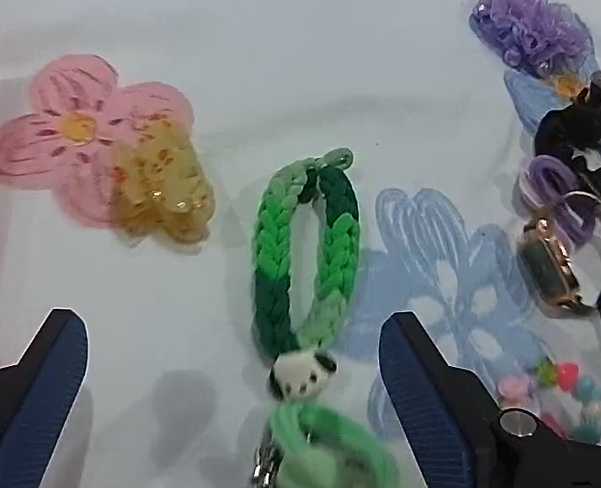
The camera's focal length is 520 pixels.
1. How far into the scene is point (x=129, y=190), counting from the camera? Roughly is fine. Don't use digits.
sixteen centimetres
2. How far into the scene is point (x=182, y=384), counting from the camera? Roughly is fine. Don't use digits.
sixteen centimetres
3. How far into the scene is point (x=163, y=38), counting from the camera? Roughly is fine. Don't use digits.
twenty-one centimetres
